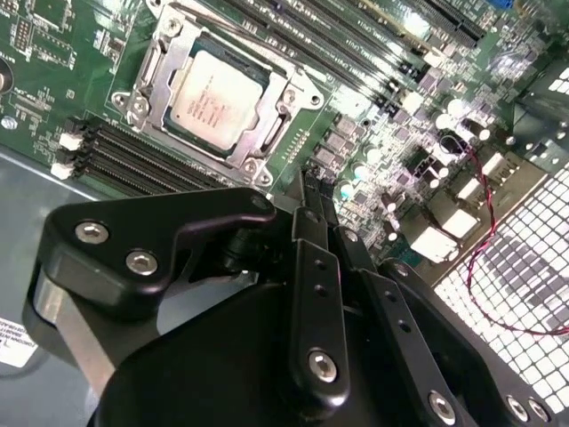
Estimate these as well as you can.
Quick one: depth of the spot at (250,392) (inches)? 2.5 inches.
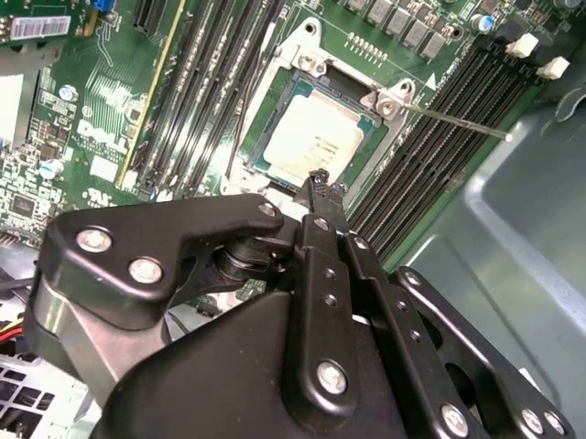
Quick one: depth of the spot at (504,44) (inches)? 6.3 inches.
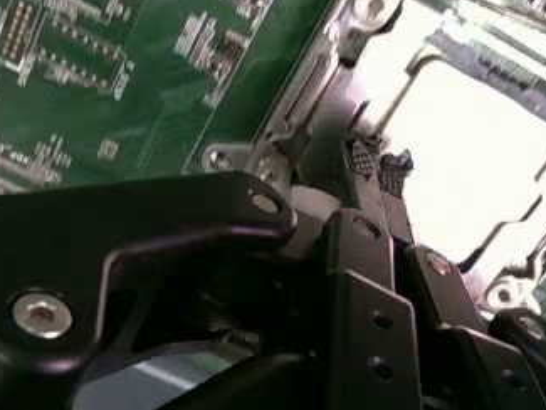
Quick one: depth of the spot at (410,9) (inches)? 5.6 inches.
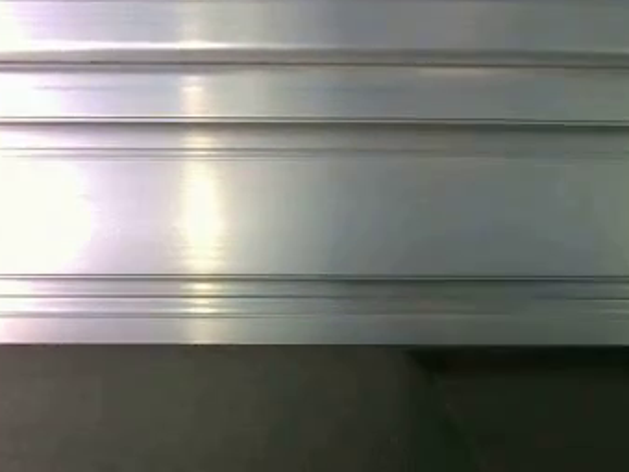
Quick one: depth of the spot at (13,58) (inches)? 8.1 inches.
